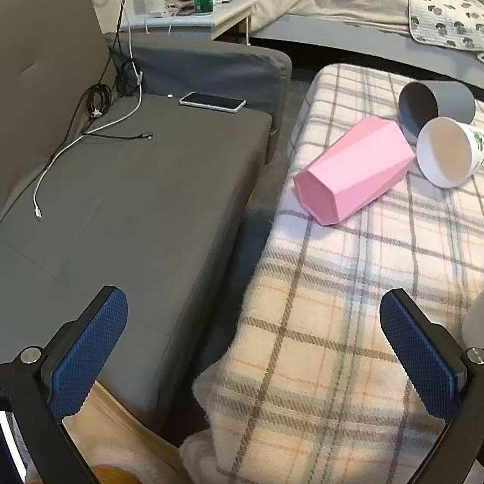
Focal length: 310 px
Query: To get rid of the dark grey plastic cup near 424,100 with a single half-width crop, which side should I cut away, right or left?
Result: Right.
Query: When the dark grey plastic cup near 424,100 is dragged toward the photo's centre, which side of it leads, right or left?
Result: Left.
